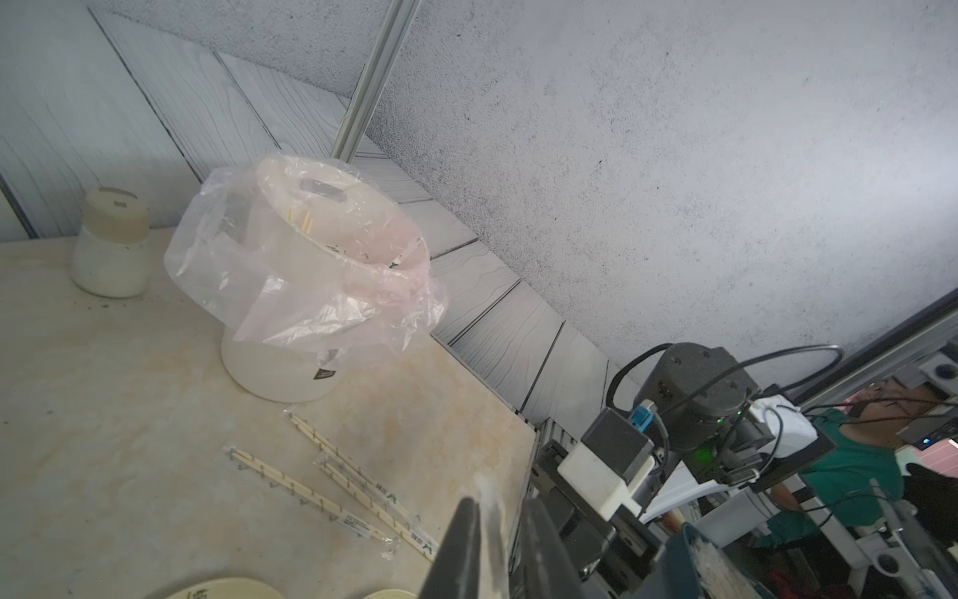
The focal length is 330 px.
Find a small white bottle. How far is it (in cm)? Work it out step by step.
Pixel: (111, 252)
Edges: (105, 296), (122, 190)
Size in pixels = √((122 - 105)² + (296 - 190)²) = 107 px
True size ≈ 11.7 cm
Distance from the camera = focal length · true size / size in pixels = 330 · 11.7 / 107 = 36.1 cm
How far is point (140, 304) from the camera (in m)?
0.409
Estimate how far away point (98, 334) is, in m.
0.363
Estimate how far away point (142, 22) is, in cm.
36.6
